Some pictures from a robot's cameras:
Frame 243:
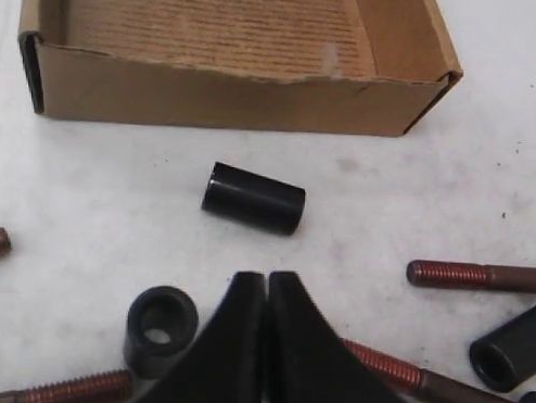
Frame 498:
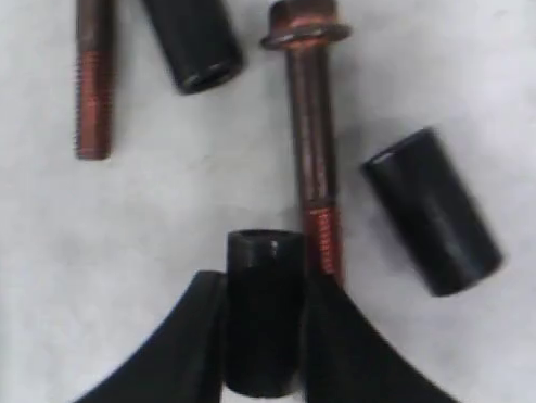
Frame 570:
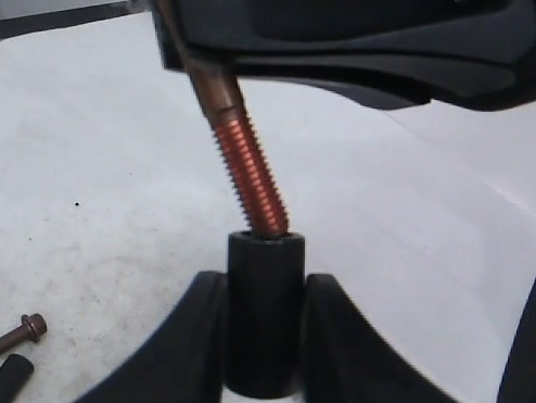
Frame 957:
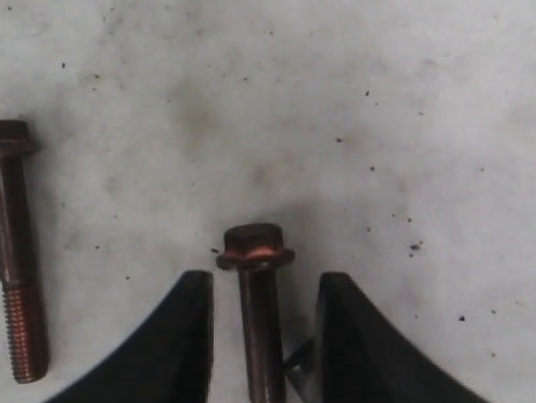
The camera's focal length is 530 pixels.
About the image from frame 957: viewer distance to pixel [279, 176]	14.7 cm
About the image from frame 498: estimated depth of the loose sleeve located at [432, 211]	11.9 cm
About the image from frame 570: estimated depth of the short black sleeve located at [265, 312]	11.3 cm
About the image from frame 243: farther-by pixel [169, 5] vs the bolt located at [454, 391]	5.8 cm
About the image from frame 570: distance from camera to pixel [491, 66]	11.2 cm
